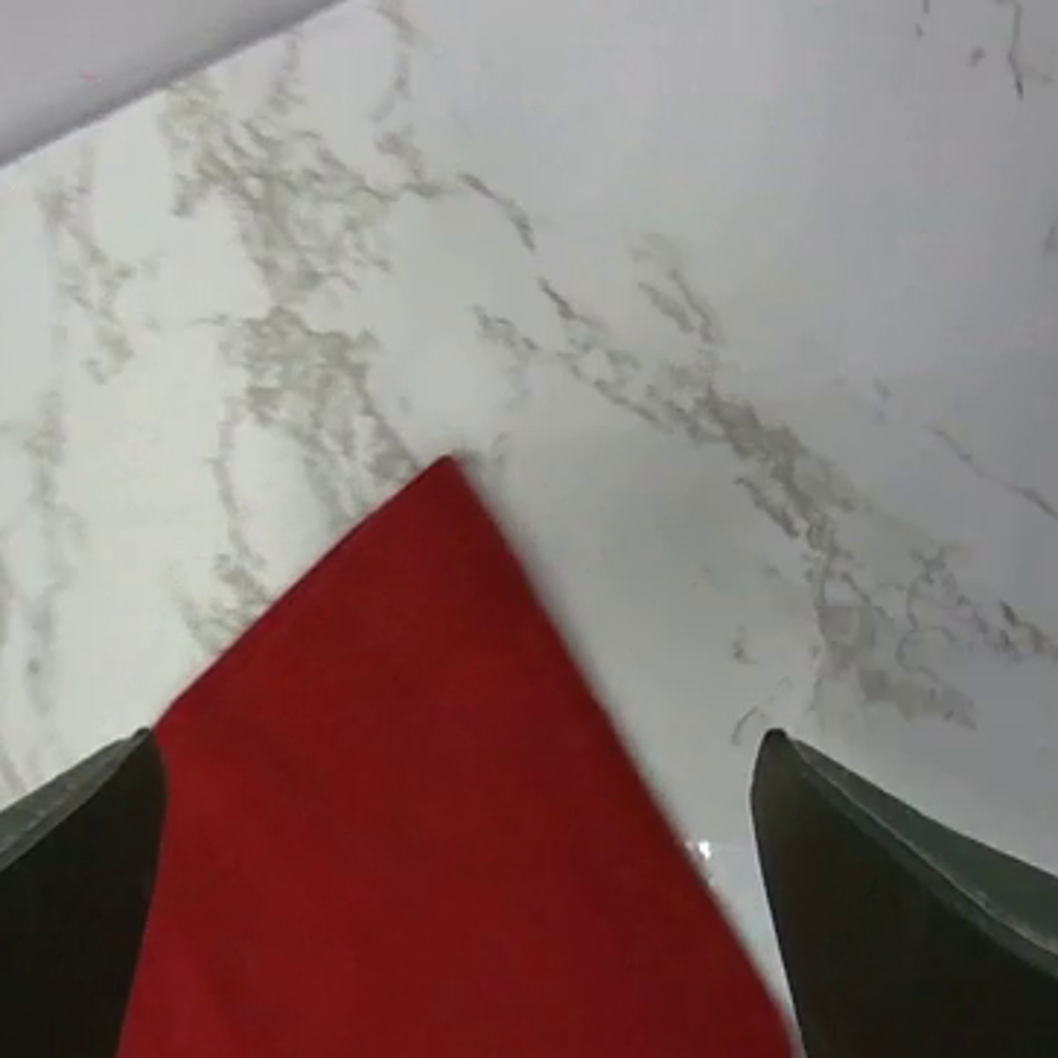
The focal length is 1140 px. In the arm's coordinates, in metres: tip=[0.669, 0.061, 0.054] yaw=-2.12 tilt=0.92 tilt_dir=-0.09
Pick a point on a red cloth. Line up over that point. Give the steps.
Red cloth: at (453, 1050)
Where the gripper would land: (568, 726)
Gap right in the picture ≈ -0.022 m
Gap up in the picture ≈ -0.058 m
Picture right, in the arm's axes = (cos(yaw), sin(yaw)) = (cos(-2.12), sin(-2.12)) = (-0.522, -0.853)
Picture up, in the arm's axes = (-sin(yaw), cos(yaw)) = (0.853, -0.522)
Move = gap right × picture right + gap up × picture up = -0.022 × (-0.522, -0.853) + (-0.058) × (0.853, -0.522) = (-0.038, 0.049) m
New position = tip + move = (0.669, 0.061) + (-0.038, 0.049) = (0.631, 0.110) m
Distance to move = √((-0.038)² + 0.049²) = 0.062 m
Lined up before moving (within 0.02 m)? 0.062 ≥ 0.02, so no
